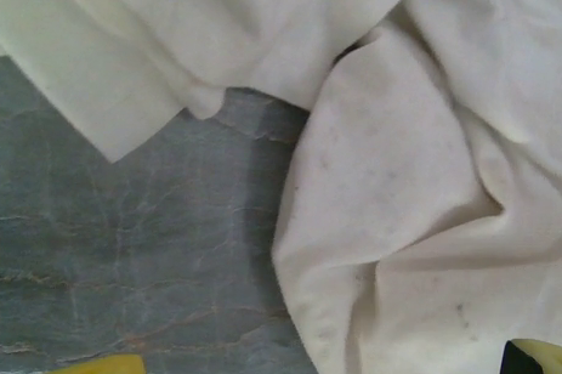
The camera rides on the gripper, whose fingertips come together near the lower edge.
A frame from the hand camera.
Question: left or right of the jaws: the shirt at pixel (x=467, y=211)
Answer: Right for the shirt at pixel (x=467, y=211).

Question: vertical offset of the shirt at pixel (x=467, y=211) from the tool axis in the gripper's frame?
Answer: Move 3 centimeters down.

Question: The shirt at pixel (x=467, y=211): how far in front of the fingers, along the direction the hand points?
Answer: About 13 centimeters.

